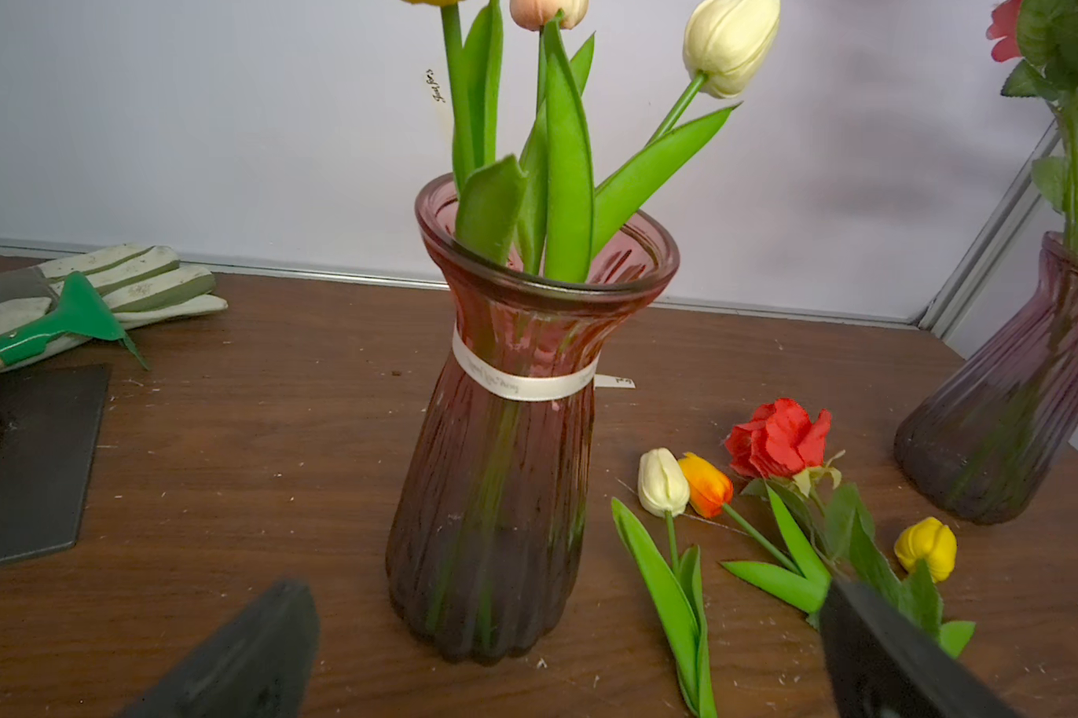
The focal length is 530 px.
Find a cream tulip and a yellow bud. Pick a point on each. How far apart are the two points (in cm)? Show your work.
Cream tulip: pixel (736, 20), depth ≈ 20.9 cm
Yellow bud: pixel (925, 540), depth ≈ 37.7 cm
Offset across the image ≈ 32.7 cm
Depth offset = 37.7 - 20.9 = 16.8 cm
Total distance = √(offset across the image² + depth offset²) = √(32.7² + 16.8²) = 36.8 cm
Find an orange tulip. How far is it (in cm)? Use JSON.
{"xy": [710, 485], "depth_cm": 37.8}
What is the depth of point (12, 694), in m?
0.220
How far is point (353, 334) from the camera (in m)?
0.455
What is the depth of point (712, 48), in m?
0.209
